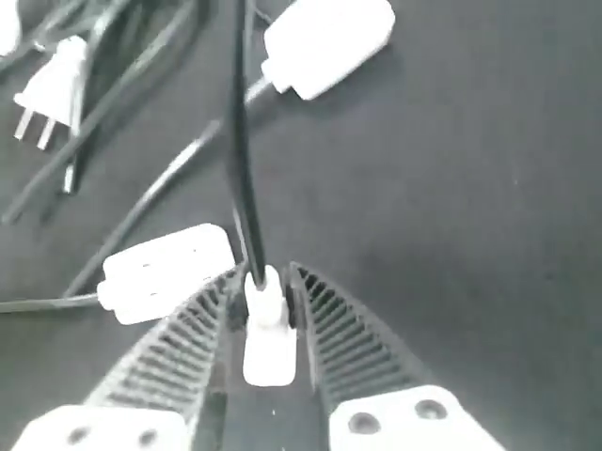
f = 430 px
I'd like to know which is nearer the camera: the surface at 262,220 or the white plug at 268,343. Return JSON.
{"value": "white plug at 268,343"}
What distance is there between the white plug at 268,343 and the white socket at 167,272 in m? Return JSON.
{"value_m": 0.076}
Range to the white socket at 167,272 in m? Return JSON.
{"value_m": 0.185}
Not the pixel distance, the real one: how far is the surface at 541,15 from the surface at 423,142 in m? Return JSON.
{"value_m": 0.078}
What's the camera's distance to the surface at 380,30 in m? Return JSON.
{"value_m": 0.176}
